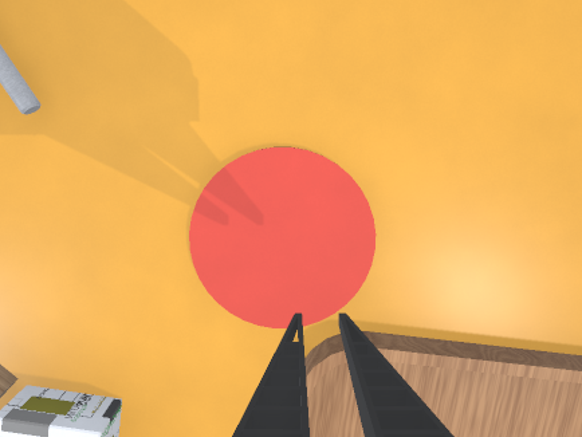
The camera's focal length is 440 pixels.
Say the depth of the spot at pixel (170, 247). (Unit: millimeters) Roughly is fine. 219
What is the distance between the camera and the box @ (56, 433)? (Unit: millimeters) Roughly is fine. 207
From where this photo was taken, how far away is the spot at pixel (366, 46)? (Unit: millimeters) Roughly is fine. 202
How far is the coaster @ (282, 237) from me, looking through this camera? (Unit: millimeters) Roughly is fine. 214
So how far away from us is the spot at pixel (148, 248) in this picture? (Unit: millimeters) Roughly is fine. 219
